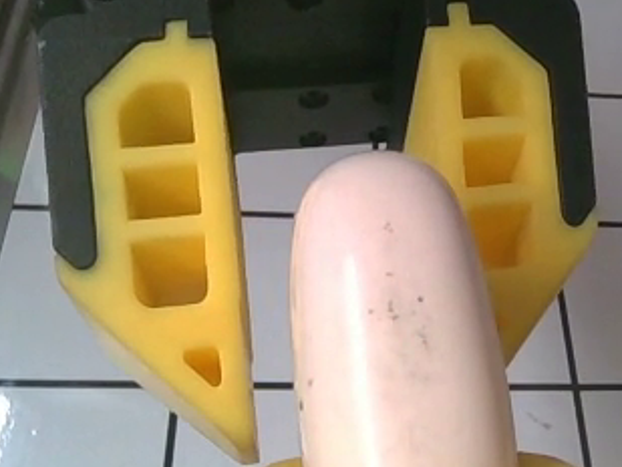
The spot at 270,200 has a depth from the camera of 0.454 metres.
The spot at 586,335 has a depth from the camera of 0.413 metres.
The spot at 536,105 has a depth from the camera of 0.124 metres.
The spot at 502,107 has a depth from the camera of 0.131 metres.
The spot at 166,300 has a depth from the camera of 0.126 metres.
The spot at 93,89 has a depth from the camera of 0.123 metres.
